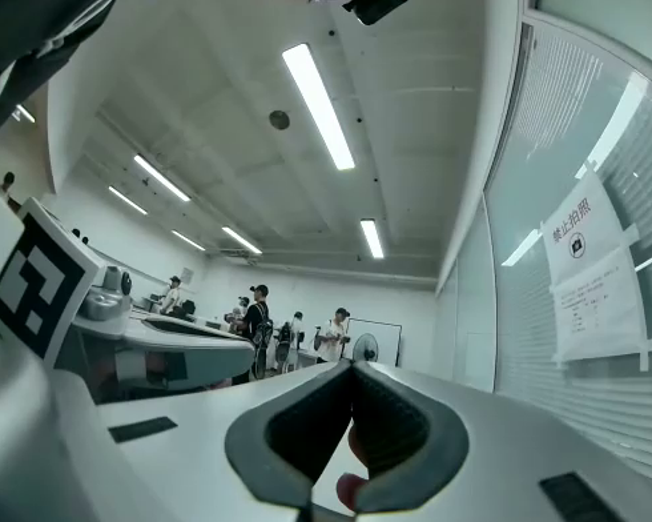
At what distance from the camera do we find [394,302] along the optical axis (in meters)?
4.36

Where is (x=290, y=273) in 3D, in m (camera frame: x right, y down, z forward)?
(-1.034, 0.368, 5.876)

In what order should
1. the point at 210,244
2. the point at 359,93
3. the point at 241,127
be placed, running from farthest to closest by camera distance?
the point at 210,244 → the point at 241,127 → the point at 359,93

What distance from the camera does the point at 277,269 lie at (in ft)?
20.12

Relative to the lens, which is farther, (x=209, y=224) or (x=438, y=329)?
(x=209, y=224)

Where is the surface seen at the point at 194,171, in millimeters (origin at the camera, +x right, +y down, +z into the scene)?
(-2849, -1904, 3802)

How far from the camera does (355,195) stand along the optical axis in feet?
11.44

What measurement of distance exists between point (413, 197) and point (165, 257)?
7315 millimetres

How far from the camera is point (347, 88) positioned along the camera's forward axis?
72.28 inches

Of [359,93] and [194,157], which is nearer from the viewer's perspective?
[359,93]

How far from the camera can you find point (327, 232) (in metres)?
4.98

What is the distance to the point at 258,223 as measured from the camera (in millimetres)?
5316

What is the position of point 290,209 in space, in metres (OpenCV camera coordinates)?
(-0.803, -1.148, 4.460)

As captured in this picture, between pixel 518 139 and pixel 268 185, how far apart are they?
12.944 feet

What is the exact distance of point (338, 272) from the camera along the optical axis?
4.80 metres

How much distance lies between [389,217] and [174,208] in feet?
19.52

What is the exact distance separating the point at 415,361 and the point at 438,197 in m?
3.19

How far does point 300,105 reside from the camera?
7.195 feet

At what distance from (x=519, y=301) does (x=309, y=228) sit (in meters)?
4.65

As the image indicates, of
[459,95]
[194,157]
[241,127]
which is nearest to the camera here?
[459,95]

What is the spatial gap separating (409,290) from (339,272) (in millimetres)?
1687

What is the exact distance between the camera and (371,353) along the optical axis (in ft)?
11.86

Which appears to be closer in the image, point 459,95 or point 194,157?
point 459,95
